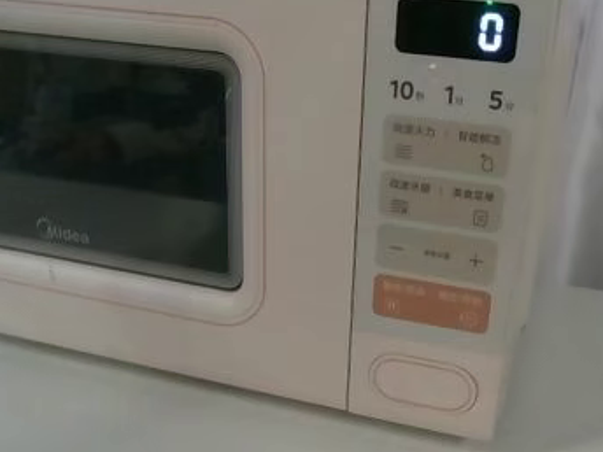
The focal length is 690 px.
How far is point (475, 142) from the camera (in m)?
0.307
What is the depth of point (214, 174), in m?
0.353
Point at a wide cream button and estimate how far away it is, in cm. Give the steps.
Position in the image: (412, 381)
Endpoints: (369, 373), (476, 393)
Span in pixels = sqrt((476 - 369)**2 + (393 - 373)**2) = 109 px
True span ~ 5.6 cm
Depth = focal length * true span / span in pixels = 690 * 5.6 / 109 = 35.4 cm
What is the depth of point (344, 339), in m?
0.361
